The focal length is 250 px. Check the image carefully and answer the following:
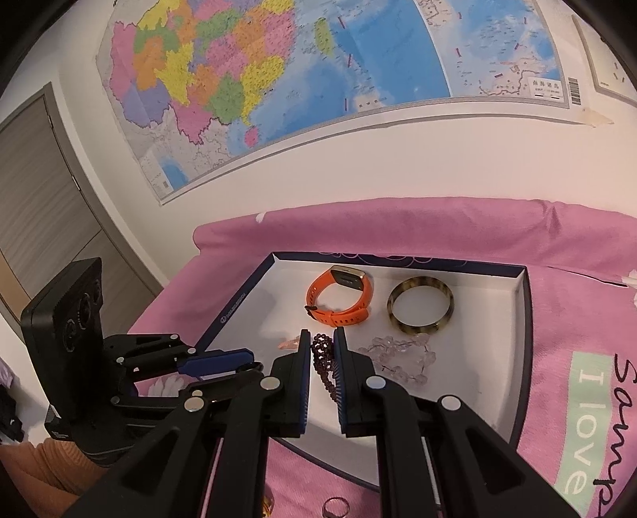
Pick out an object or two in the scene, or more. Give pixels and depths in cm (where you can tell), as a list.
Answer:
- orange smartwatch (341,297): 25.2 cm
- purple beaded bracelet (321,353)

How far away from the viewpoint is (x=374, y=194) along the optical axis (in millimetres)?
305

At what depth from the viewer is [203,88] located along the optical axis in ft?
0.967

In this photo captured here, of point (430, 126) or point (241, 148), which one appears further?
point (241, 148)

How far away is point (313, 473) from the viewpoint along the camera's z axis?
0.126 m

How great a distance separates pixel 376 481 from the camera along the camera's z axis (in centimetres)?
10.7

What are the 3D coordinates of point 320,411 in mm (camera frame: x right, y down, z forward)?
(2, 119, 165)

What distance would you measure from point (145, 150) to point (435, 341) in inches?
29.08

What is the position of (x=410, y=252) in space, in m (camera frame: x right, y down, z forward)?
(0.115, -0.009, 0.293)

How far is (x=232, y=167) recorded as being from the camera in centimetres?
39.6

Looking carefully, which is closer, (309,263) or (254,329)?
(254,329)

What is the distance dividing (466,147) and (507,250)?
0.405 feet

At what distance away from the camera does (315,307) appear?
230 mm

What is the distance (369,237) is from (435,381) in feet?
0.687

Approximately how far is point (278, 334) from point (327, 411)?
0.341 ft

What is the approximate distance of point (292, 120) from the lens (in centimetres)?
28.4

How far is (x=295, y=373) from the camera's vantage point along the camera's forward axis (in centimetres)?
8.2

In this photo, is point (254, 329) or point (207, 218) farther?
point (207, 218)
